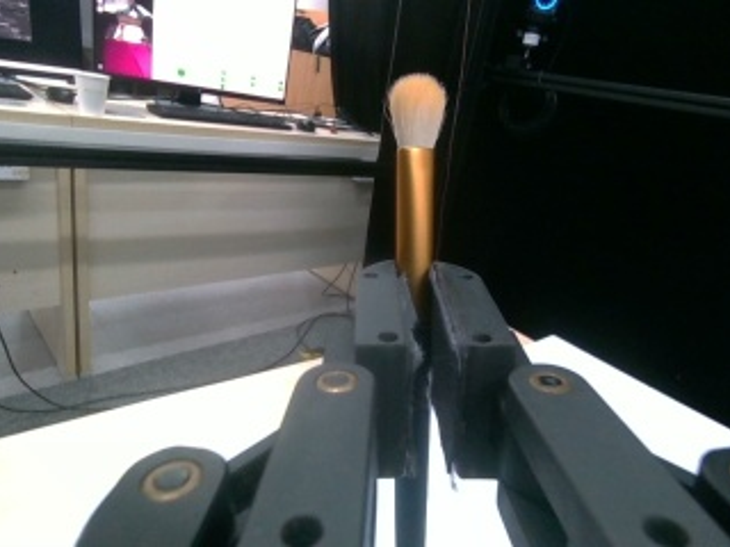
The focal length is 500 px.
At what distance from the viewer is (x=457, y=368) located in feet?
0.248

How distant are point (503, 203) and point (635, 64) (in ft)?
1.611

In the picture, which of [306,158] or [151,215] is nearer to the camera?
[306,158]

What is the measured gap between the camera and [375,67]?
4.714 ft

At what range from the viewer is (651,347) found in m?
1.179

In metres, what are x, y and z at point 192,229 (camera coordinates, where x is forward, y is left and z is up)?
(1.509, 0.526, 0.136)

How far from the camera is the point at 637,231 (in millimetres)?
1182

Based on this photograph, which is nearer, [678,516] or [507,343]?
[678,516]

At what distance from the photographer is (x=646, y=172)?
115.7cm

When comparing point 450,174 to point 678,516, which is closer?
point 678,516

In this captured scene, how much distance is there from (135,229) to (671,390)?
1445 millimetres

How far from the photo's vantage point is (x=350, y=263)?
2073 mm

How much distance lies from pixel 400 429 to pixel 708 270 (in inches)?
48.76

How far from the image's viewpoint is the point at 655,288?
1.156 metres

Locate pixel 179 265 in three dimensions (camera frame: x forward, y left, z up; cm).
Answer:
(152.2, 57.3, 2.4)

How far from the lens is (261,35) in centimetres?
167.5

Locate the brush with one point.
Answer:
(414, 172)

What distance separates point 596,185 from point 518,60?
429 mm
